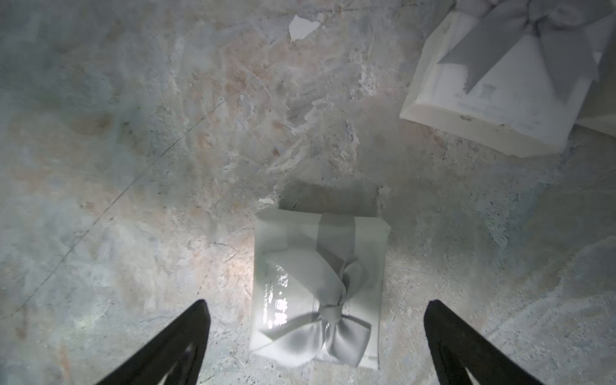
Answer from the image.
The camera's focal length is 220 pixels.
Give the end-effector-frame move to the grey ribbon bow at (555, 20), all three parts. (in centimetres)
right by 11.1, up by 10.9 and forward by 6.1
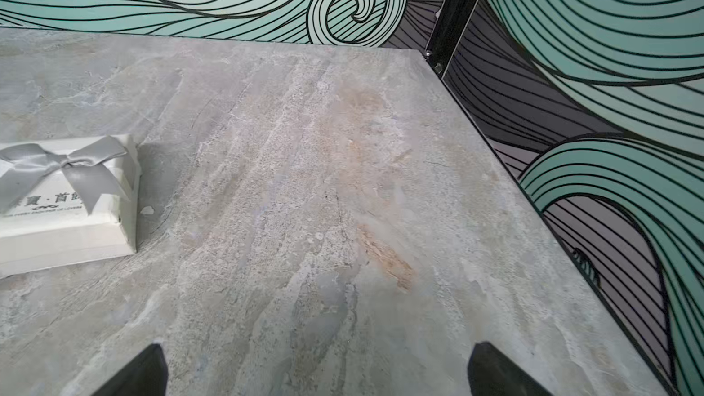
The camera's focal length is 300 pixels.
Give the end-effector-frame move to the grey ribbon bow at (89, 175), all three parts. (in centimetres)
left by 13.0, up by 1.6 and forward by 9.7
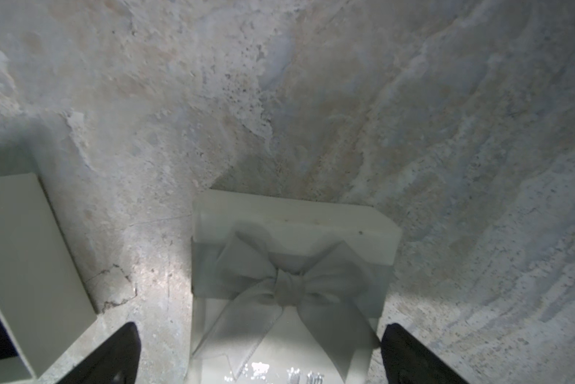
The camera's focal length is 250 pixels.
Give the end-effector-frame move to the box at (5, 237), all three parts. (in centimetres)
left by 10.0, up by 3.1 and forward by 1.7
